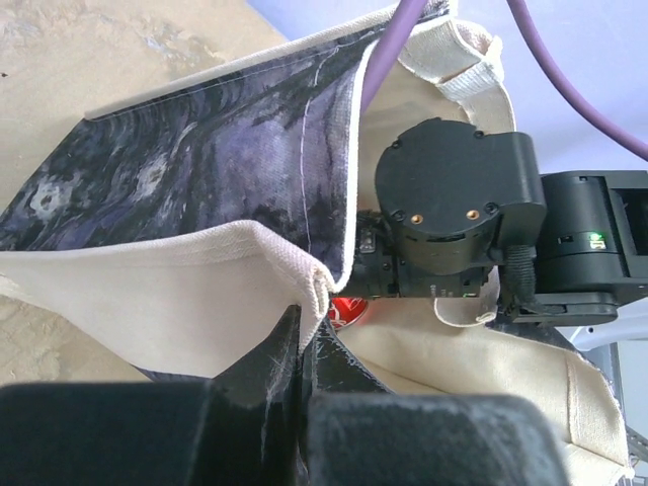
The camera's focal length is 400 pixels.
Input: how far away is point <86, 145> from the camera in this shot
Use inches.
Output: 12 inches.
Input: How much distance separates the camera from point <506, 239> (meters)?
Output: 0.19 meters.
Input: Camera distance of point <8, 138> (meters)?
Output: 0.31 meters.
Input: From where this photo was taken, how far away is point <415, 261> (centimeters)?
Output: 20 centimeters.
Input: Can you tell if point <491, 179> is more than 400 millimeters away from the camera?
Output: No.
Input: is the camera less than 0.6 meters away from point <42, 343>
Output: Yes.
